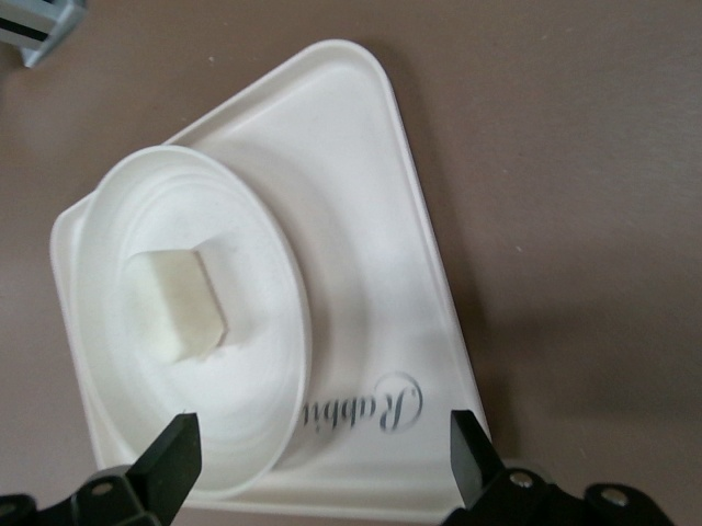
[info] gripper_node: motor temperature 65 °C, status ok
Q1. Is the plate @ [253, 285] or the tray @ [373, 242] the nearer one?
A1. tray

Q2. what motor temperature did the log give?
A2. 65 °c

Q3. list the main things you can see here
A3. white tray, white plate, pale blocky item, black gripper fingers, brown surface

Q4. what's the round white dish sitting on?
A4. it's sitting on a white tray with rounded corners.

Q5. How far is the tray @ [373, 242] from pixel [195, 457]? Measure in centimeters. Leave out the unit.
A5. 11.5

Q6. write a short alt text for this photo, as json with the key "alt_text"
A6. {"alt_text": "a pale, blocky item on a white plate, resting on a white tray with printed lettering, on a brown surface"}

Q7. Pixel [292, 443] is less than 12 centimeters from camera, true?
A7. No

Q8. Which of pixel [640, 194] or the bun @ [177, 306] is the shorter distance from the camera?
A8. pixel [640, 194]

